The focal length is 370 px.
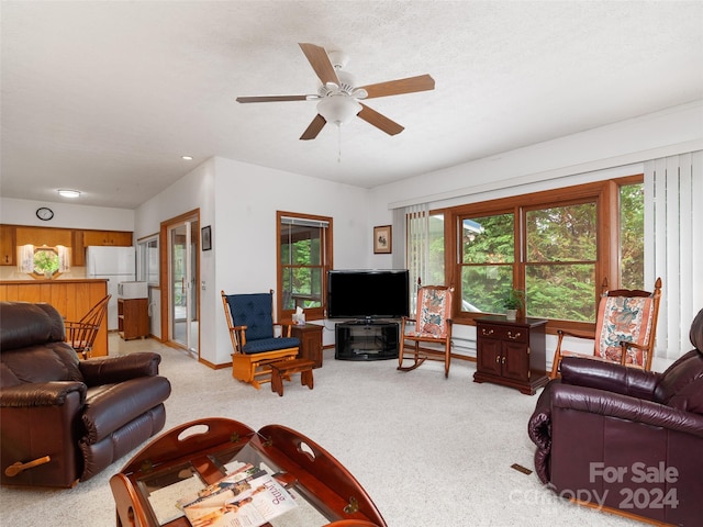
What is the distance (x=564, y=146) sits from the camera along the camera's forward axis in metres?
3.97

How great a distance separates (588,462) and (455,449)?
33.6 inches

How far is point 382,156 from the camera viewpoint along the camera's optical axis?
464cm

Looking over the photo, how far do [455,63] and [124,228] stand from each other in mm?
7992

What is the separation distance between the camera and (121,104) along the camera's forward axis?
10.3 ft

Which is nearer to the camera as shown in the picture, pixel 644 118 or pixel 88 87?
pixel 88 87

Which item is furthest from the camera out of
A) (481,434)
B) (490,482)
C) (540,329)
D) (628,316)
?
(540,329)

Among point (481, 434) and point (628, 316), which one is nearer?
point (481, 434)

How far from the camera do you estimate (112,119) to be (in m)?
3.42

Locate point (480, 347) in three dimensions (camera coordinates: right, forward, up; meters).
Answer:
(1.45, 4.11, -0.95)

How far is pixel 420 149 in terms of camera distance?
4379 mm

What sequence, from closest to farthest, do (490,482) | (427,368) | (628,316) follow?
(490,482), (628,316), (427,368)

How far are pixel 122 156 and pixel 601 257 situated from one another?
18.5 feet

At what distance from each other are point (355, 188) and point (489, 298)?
2.83 meters

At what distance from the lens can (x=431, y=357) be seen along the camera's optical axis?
15.7ft

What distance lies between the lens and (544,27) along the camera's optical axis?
219 cm

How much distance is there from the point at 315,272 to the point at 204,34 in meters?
3.92

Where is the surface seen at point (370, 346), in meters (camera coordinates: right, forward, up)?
(0.28, 5.30, -1.20)

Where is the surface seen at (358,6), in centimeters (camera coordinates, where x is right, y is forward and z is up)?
(4, 198, 140)

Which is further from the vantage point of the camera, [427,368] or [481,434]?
[427,368]

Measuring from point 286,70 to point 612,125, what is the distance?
3215mm

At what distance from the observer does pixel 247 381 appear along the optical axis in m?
3.97

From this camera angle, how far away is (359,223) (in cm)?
629
